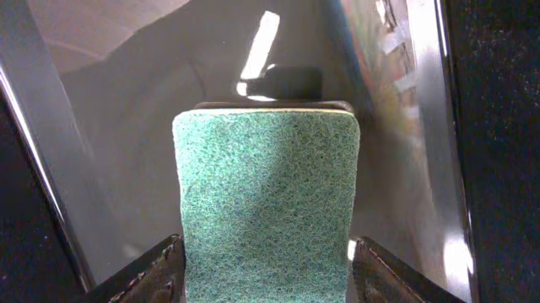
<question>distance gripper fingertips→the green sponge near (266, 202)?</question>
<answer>2.2 cm.</answer>
